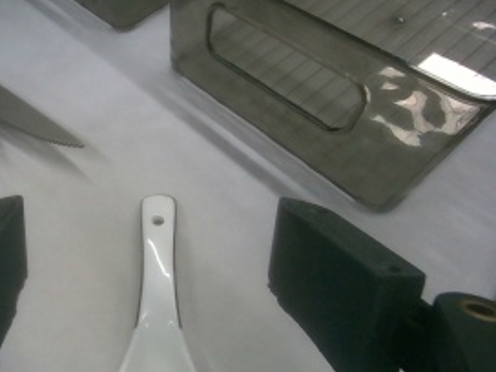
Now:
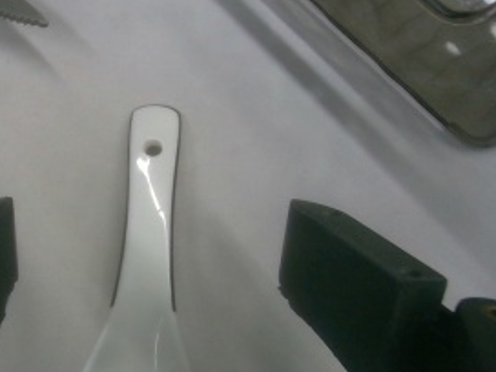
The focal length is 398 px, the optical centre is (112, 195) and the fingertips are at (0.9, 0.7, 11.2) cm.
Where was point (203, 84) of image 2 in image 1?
[189, 180]
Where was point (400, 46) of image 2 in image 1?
[316, 151]
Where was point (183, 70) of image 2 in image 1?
[175, 172]
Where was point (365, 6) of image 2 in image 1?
[289, 128]
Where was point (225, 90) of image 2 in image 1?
[205, 183]
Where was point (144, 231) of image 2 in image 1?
[155, 272]
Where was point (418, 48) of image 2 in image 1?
[328, 152]
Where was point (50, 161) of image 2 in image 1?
[85, 235]
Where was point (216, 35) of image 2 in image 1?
[195, 149]
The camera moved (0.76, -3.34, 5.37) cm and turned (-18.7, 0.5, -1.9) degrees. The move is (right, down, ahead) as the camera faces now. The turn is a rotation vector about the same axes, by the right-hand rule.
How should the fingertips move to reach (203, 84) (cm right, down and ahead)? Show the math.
Match in image 1: (189, 180)
Lens distortion: small
Without the rotation = (189, 180) rotated by (18.7, -0.5, 1.9) degrees = (193, 46)
Disparity in y = 46 - 84 = -38 px
Pixels from centre = 46 - 195 = -149 px
Depth = (focal length * move down - pixels from centre * move ahead) / disparity = (398 * (-3.34) - (-149) * 5.37) / (-38) = (-1329.32 - (-800.13)) / (-38) = -529.19 / (-38) = 13.9 cm
Right of the camera = (x - centre x) * depth / focal length = (203 - 112) * 13.9 / 398 = 3.2 cm
Down from the camera = (y - centre y) * depth / focal length = (84 - 195) * 13.9 / 398 = -3.9 cm
Offset = (right, down, depth) - fingertips = (3.2, -3.9, 13.9) - (0.9, 0.7, 11.2) = (2.3, -4.6, 2.7) cm
Between the fingers? no
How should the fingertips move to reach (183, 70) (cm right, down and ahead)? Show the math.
Match in image 1: (175, 172)
Lens distortion: small
Without the rotation = (175, 172) rotated by (18.7, -0.5, 1.9) degrees = (179, 37)
Disparity in y = 37 - 70 = -33 px
Pixels from centre = 37 - 195 = -158 px
Depth = (focal length * move down - pixels from centre * move ahead) / disparity = (398 * (-3.34) - (-158) * 5.37) / (-33) = (-1329.32 - (-848.46)) / (-33) = -480.86 / (-33) = 14.6 cm
Right of the camera = (x - centre x) * depth / focal length = (183 - 112) * 14.6 / 398 = 2.6 cm
Down from the camera = (y - centre y) * depth / focal length = (70 - 195) * 14.6 / 398 = -4.6 cm
Offset = (right, down, depth) - fingertips = (2.6, -4.6, 14.6) - (0.9, 0.7, 11.2) = (1.7, -5.3, 3.4) cm
Between the fingers? no
